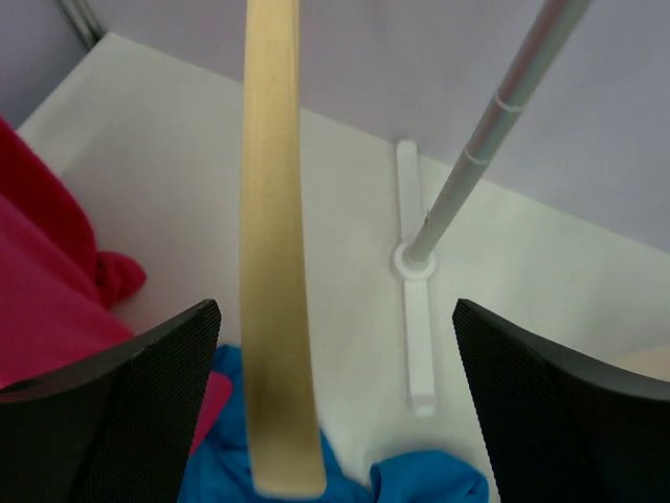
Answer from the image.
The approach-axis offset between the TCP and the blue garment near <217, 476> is 1 cm.
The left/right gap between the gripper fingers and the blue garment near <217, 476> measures 12 cm left.
